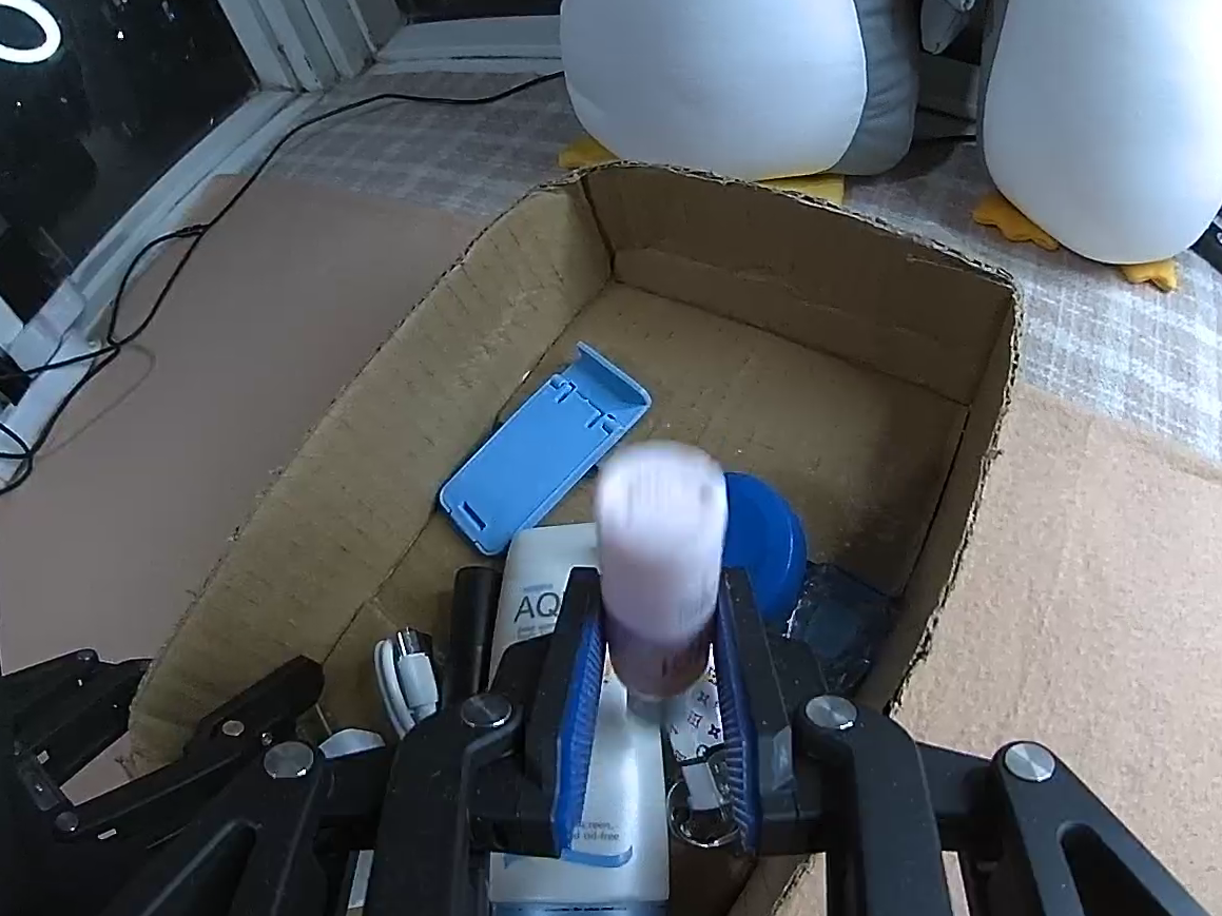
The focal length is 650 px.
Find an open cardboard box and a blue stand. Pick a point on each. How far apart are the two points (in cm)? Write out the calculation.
Open cardboard box: pixel (992, 426), depth ≈ 14.4 cm
Blue stand: pixel (539, 447), depth ≈ 22.3 cm
Offset across the image ≈ 12.2 cm
Depth offset = 22.3 − 14.4 = 7.9 cm
Distance = √(offset across the image² + depth offset²) = √(12.2² + 7.9²) = 14.5 cm
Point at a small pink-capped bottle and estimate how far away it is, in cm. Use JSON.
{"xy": [660, 573], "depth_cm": 10.5}
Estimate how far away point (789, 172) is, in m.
0.275
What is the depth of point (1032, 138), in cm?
21.0
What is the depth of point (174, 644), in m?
0.145
